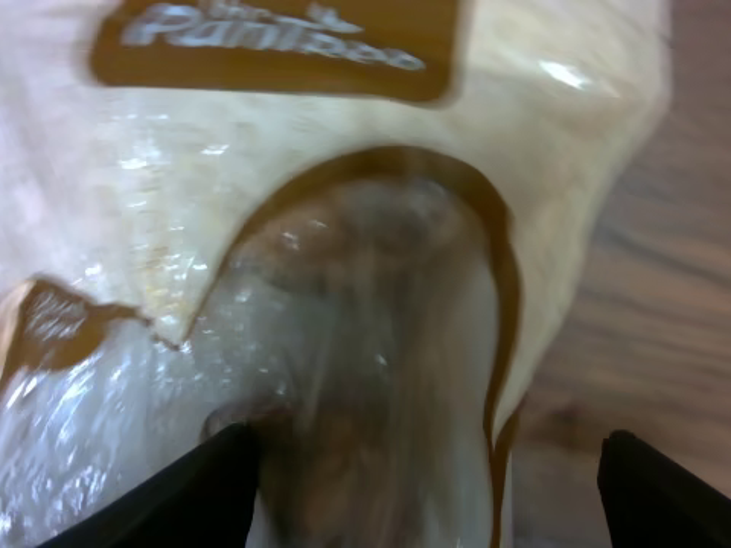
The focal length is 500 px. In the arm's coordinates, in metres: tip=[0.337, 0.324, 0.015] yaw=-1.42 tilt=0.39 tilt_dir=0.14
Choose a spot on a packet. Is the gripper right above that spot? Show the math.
Packet: pixel (175, 124)
Spot straight below the gripper: (433, 419)
Gap right in the picture: about -0.058 m
Gap up in the picture: about 0.066 m
Picture right, in the arm's axes = (cos(yaw), sin(yaw)) = (cos(-1.42), sin(-1.42)) = (0.150, -0.989)
Picture up, in the arm's axes = (-sin(yaw), cos(yaw)) = (0.989, 0.150)
Move = gap right * picture right + gap up * picture up = -0.058 * (0.150, -0.989) + 0.066 * (0.989, 0.150) = (0.057, 0.067) m
New position = tip + move = (0.337, 0.324) + (0.057, 0.067) = (0.394, 0.391) m
Length of the move = sqrt(0.057^2 + 0.067^2) = 0.088 m
Lined up (within 0.02 m)? 0.088 >= 0.02, so no
